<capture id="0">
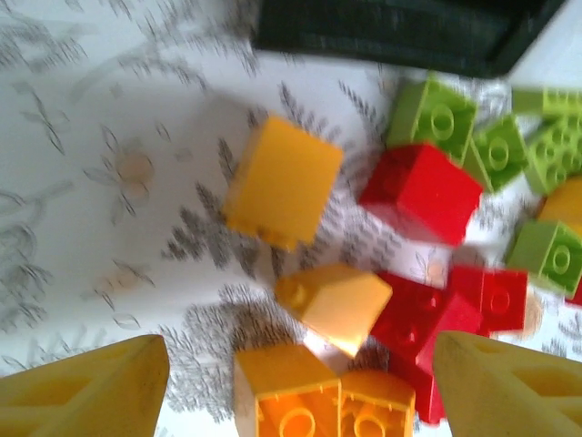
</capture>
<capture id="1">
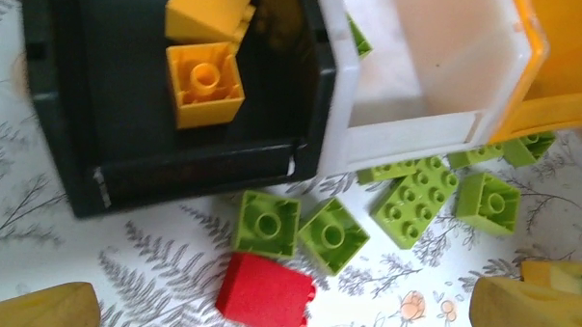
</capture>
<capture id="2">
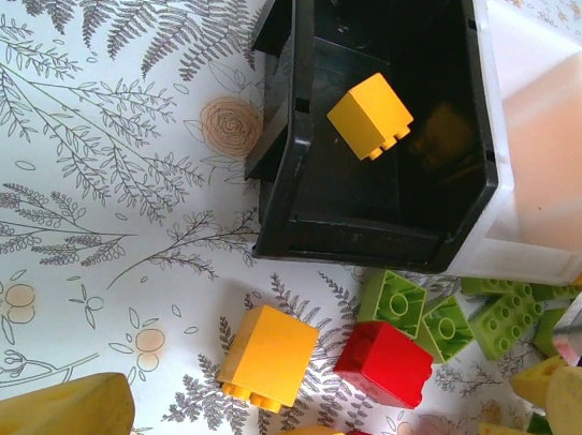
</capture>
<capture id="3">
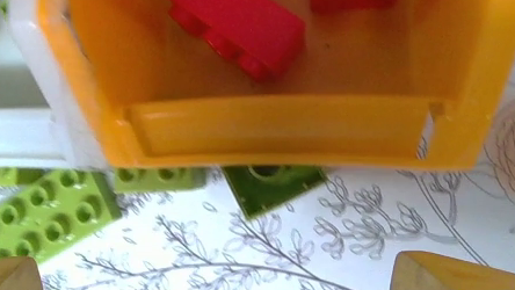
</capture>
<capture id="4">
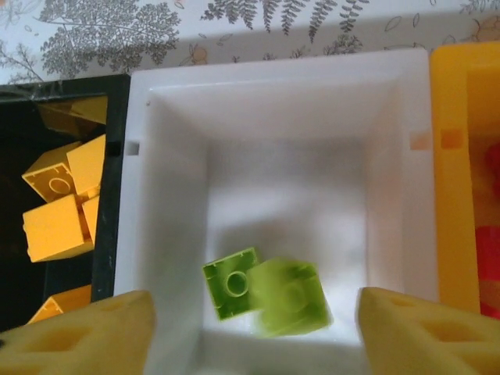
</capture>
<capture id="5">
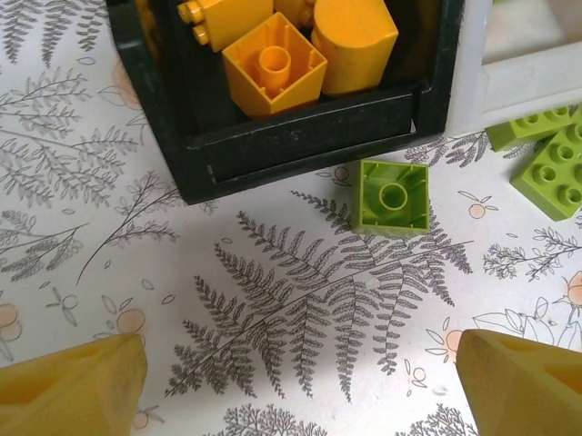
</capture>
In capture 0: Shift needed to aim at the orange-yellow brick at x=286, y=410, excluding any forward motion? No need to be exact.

Left: 0.00m and down: 0.04m.

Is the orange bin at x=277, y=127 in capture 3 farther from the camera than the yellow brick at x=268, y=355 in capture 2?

No.

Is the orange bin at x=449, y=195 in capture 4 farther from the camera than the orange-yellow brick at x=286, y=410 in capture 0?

No.

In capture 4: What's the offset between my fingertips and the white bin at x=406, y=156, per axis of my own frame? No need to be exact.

Right: 0.05m, up: 0.04m and forward: 0.03m.

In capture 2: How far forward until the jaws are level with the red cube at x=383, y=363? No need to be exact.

0.10m.

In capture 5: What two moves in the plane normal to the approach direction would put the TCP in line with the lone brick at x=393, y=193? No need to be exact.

Right: 0.04m and up: 0.01m.

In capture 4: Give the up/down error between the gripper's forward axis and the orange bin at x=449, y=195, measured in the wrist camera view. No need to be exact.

Up: 0.03m.

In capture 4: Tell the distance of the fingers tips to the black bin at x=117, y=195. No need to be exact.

0.07m.

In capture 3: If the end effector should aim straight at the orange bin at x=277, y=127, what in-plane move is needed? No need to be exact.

Right: 0.02m and up: 0.01m.

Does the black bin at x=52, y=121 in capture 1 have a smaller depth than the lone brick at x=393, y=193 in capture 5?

Yes.

